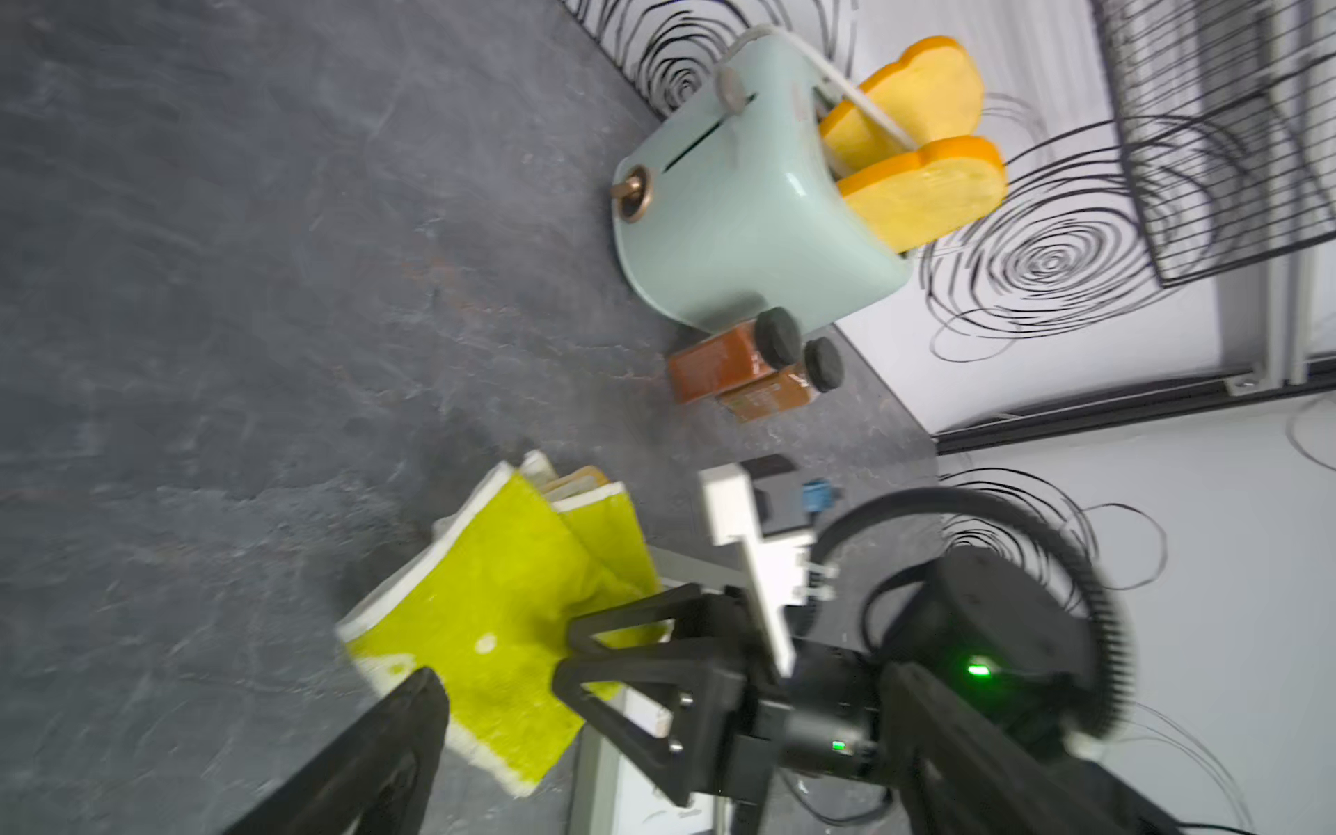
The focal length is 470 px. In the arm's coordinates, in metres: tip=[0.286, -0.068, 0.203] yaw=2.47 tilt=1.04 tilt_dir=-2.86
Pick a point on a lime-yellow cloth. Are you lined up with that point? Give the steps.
Lime-yellow cloth: pixel (522, 566)
Spot straight below the gripper: (420, 635)
Gap right in the picture ≈ 0.041 m
Gap up in the picture ≈ 0.026 m
Picture right, in the arm's axes = (cos(yaw), sin(yaw)) = (cos(2.47), sin(2.47)) = (-0.783, 0.622)
Picture up, in the arm's axes = (-sin(yaw), cos(yaw)) = (-0.622, -0.783)
Move = gap right × picture right + gap up × picture up = 0.041 × (-0.783, 0.622) + 0.026 × (-0.622, -0.783) = (-0.048, 0.005) m
Goal = tip + move = (0.286, -0.068) + (-0.048, 0.005) = (0.238, -0.063) m
Length of the move = √((-0.048)² + 0.005²) = 0.048 m
Lined up (within 0.02 m)? 0.048 ≥ 0.02, so no
